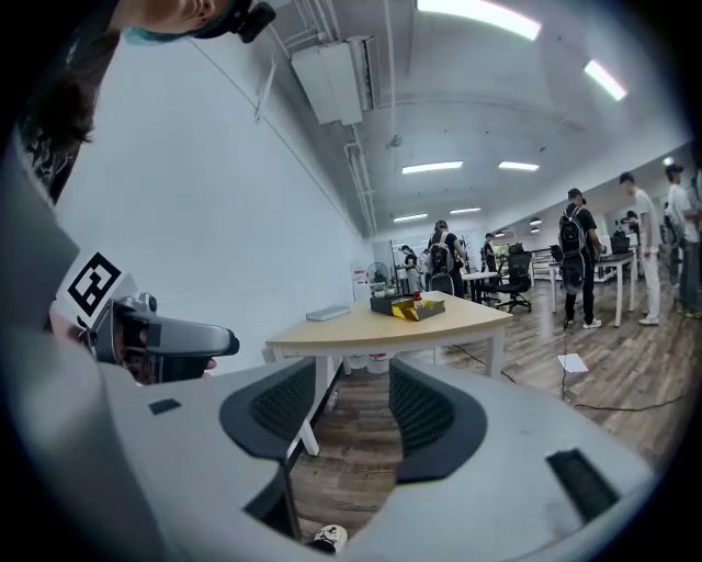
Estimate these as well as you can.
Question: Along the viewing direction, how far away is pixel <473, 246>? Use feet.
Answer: 14.6 ft

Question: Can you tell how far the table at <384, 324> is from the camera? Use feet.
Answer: 2.4 ft

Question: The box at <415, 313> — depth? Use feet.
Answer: 2.2 ft

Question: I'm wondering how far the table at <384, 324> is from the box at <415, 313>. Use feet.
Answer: 0.5 ft

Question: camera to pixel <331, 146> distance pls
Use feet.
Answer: 8.7 ft

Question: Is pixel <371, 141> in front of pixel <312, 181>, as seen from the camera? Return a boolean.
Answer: false

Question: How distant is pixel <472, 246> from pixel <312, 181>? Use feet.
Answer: 16.5 ft

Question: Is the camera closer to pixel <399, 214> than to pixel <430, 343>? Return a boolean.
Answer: false

